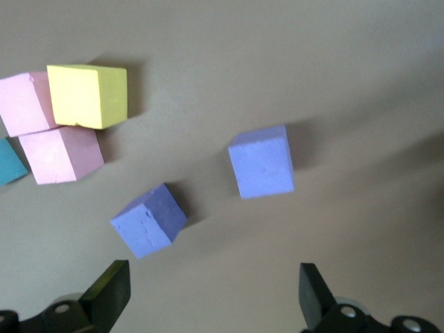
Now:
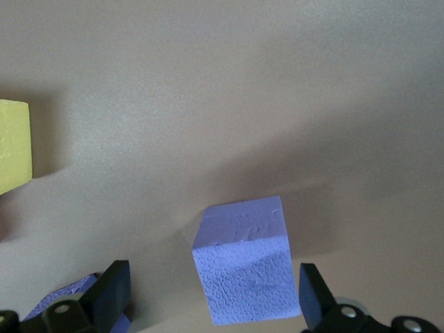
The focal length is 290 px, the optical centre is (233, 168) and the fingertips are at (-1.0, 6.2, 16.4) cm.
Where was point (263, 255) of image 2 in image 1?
[270, 151]
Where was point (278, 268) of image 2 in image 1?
[279, 159]
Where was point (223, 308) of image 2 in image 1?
[246, 186]
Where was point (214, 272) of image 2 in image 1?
[241, 162]
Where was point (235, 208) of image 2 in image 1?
[255, 132]
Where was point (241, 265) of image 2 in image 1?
[257, 157]
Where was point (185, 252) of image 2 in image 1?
[223, 166]
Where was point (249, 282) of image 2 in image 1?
[262, 168]
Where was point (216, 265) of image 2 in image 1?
[242, 157]
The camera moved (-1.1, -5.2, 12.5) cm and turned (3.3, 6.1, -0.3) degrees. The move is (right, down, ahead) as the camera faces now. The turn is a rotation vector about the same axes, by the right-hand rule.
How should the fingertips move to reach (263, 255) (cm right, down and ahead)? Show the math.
Same point in image 1: (270, 151)
Lens distortion: small
With the camera's turn undone = (270, 151) rotated by (-3.3, -6.1, 0.3) degrees = (239, 168)
Parallax in y = 168 − 255 = -87 px
Pixels from centre = 168 − 168 = 0 px
Depth = (focal length × move down − pixels from centre × move ahead) / parallax = (290 × (-5.2) − 0 × 12.5) / (-87) = (-1508 − 0) / (-87) = -1508 / (-87) = 17.3 cm
Right of the camera = (x − centre x) × depth / focal length = (263 − 233) × 17.3 / 290 = 1.8 cm
Down from the camera = (y − centre y) × depth / focal length = (255 − 168) × 17.3 / 290 = 5.2 cm
Offset = (right, down, depth) − fingertips = (1.8, 5.2, 17.3) − (-1.0, 6.2, 16.4) = (2.8, -1.0, 0.9) cm
If I closed now, would that point be between the fingertips? maybe
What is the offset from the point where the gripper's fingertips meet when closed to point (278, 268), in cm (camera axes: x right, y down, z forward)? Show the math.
Same point in image 1: (279, 159)
Lens distortion: small
With the camera's turn undone = (279, 159) rotated by (-3.3, -6.1, 0.3) degrees = (248, 176)
Parallax in y = 176 − 268 = -92 px
Pixels from centre = 176 − 168 = 8 px
Depth = (focal length × move down − pixels from centre × move ahead) / parallax = (290 × (-5.2) − 8 × 12.5) / (-92) = (-1508 − 100) / (-92) = -1608 / (-92) = 17.5 cm
Right of the camera = (x − centre x) × depth / focal length = (278 − 233) × 17.5 / 290 = 2.7 cm
Down from the camera = (y − centre y) × depth / focal length = (268 − 168) × 17.5 / 290 = 6.0 cm
Offset = (right, down, depth) − fingertips = (2.7, 6.0, 17.5) − (-1.0, 6.2, 16.4) = (3.7, -0.2, 1.1) cm
If I closed now, would that point be between the fingertips? maybe
